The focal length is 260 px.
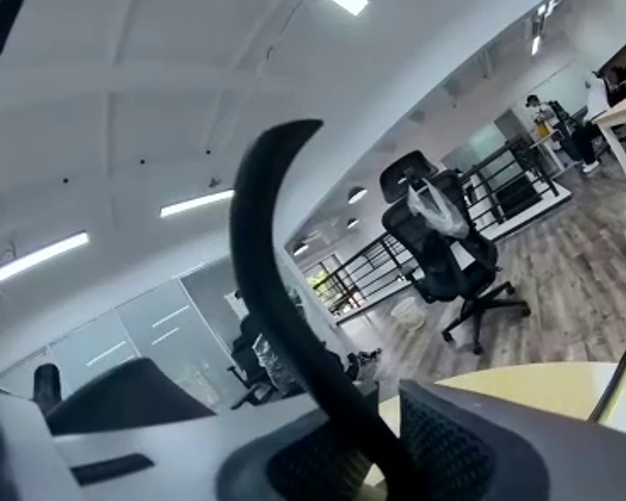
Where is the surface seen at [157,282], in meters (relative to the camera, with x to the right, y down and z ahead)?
(-2.529, 0.498, 4.034)

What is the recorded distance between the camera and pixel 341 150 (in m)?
3.951

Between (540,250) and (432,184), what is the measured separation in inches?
58.19

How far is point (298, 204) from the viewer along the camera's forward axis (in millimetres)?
4965

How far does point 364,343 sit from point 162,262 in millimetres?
3528

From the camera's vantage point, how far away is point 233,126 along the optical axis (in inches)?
148.63

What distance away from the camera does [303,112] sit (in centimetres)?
408.3

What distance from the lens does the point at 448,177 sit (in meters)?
1.280

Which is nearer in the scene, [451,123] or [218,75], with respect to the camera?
[218,75]

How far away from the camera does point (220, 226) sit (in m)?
5.126

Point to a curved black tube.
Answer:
(259, 269)

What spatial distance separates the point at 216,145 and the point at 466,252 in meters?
4.195

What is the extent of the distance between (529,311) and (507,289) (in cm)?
39.3

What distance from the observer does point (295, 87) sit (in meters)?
3.700

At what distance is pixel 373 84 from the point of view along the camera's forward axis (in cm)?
322.1

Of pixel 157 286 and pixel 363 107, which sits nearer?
pixel 363 107

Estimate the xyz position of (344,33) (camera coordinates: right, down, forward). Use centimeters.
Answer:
(26.7, -301.7, 295.2)

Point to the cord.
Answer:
[614, 382]

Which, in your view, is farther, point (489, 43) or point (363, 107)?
point (363, 107)
